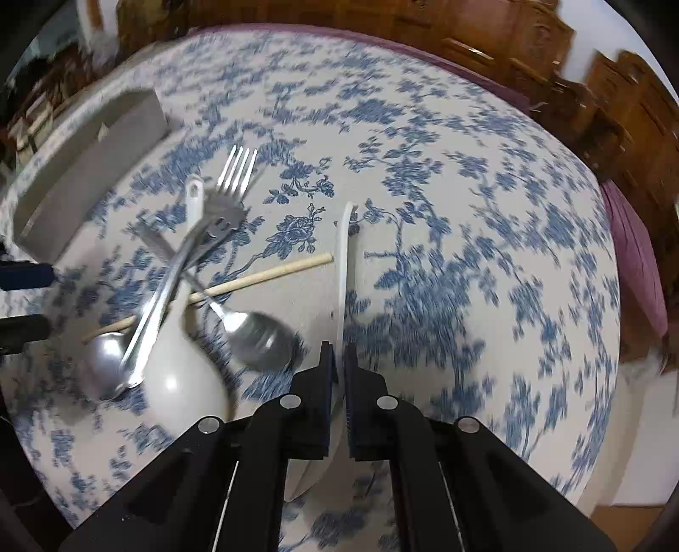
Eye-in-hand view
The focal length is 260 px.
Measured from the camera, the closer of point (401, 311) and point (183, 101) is point (401, 311).
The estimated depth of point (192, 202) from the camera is 161 mm.
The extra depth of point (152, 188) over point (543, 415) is 47 mm.
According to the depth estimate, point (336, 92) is 242 mm from the camera.
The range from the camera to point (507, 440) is 121 mm.
